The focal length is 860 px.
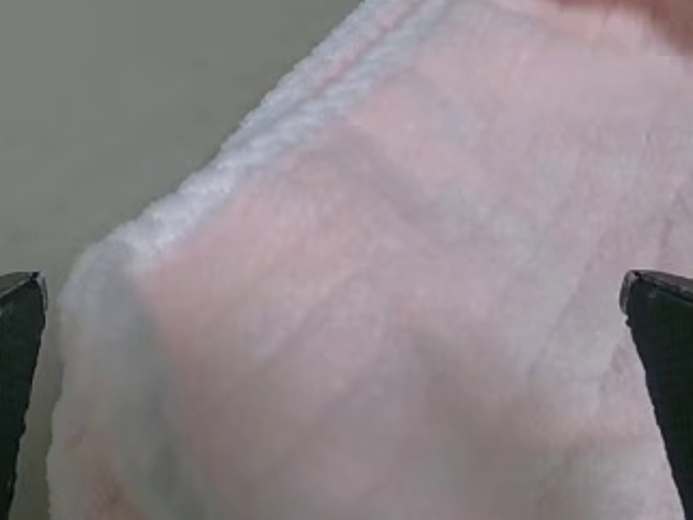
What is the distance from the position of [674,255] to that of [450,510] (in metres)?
0.08

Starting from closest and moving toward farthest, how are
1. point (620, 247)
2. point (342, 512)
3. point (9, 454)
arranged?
point (9, 454) < point (342, 512) < point (620, 247)

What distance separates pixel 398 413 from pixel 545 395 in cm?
2.8

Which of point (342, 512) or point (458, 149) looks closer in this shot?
point (342, 512)

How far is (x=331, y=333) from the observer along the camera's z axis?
0.15m

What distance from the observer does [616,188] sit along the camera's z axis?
195 mm

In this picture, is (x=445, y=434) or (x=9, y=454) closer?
(x=9, y=454)

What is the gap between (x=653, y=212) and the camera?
193 millimetres

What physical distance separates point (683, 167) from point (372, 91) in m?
0.07

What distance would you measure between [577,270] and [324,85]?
7.5cm

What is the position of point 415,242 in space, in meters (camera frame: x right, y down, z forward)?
(0.013, -0.003, 0.171)

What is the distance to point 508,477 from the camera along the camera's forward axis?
145mm

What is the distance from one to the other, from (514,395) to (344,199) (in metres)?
0.05

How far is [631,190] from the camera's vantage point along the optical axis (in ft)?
0.64

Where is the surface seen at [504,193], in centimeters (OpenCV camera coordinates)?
(3.3, -1.5, 18.8)

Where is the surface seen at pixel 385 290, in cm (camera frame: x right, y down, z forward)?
(0.7, 0.6, 16.0)

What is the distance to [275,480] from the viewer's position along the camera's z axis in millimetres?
132

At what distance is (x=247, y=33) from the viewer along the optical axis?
0.772 ft

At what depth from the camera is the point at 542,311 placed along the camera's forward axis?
16.7 centimetres

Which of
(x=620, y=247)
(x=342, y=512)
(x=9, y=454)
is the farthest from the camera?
(x=620, y=247)

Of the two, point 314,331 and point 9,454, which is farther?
point 314,331

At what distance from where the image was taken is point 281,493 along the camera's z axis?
131 mm
